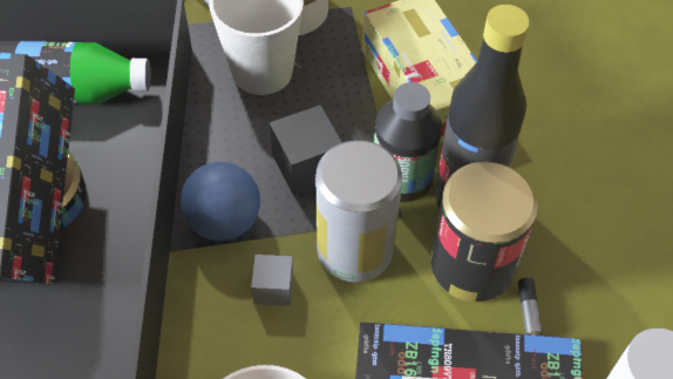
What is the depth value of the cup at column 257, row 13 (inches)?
36.0 inches

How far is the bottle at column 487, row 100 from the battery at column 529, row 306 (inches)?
7.3 inches

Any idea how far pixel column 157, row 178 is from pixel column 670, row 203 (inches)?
18.0 inches

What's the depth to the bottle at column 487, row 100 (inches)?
28.1 inches

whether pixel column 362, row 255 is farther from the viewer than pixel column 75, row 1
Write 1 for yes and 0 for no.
0

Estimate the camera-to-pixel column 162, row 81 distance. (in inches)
36.4 inches

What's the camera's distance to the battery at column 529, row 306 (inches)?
30.9 inches

